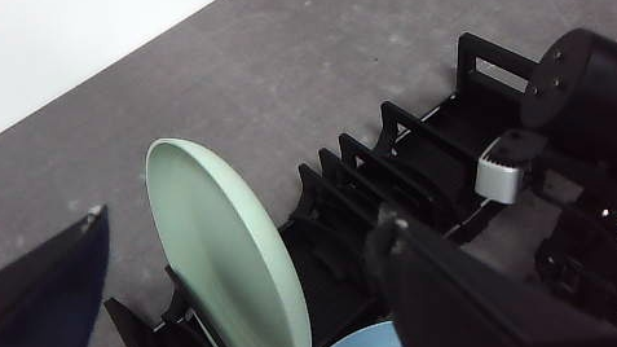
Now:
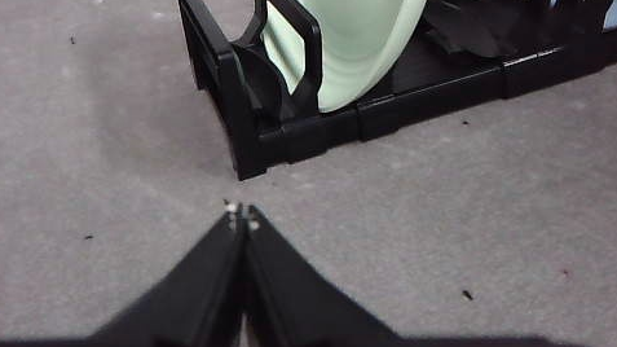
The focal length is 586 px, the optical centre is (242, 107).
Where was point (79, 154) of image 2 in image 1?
out of view
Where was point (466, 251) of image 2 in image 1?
out of view
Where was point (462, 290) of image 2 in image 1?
out of view
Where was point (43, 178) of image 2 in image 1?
out of view
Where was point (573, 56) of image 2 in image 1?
hidden
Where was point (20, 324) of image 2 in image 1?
out of view
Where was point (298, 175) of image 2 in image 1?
out of view
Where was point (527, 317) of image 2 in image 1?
out of view
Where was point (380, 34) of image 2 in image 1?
out of view
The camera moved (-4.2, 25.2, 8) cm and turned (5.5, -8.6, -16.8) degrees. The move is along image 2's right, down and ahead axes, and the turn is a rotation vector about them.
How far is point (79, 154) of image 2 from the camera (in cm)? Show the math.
Match in image 1: out of view, so can't triangulate
Depth ~ 36.8 cm
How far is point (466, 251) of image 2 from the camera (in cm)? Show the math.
Match in image 1: out of view, so can't triangulate
Depth ~ 26.5 cm
